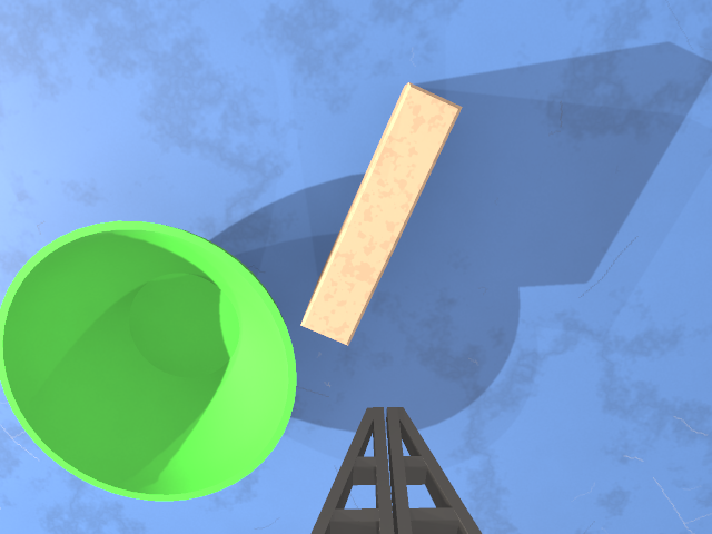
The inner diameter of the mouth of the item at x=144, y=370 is 8.3 cm.
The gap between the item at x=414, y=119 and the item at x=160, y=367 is 0.5 cm.
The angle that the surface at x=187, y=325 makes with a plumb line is 90 deg.
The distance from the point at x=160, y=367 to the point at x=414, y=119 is 12.6 cm.
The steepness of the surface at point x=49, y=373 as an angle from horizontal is 59 deg.
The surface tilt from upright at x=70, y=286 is 34 deg.
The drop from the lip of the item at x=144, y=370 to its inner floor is 3.4 cm.
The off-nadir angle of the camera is 16 deg.
